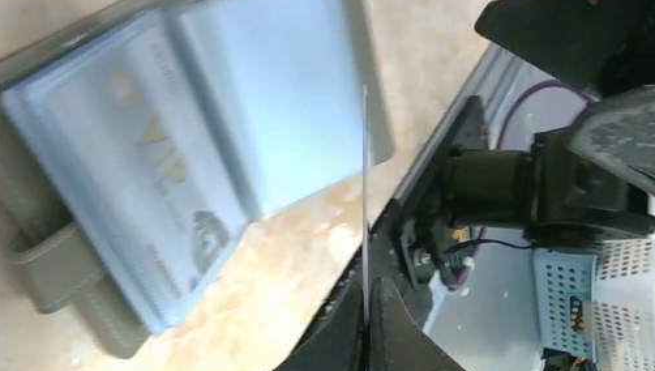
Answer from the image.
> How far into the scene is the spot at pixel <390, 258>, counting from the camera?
15.4in.
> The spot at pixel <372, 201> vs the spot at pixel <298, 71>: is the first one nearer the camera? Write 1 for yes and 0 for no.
0
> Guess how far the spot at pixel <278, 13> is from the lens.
8.4in.
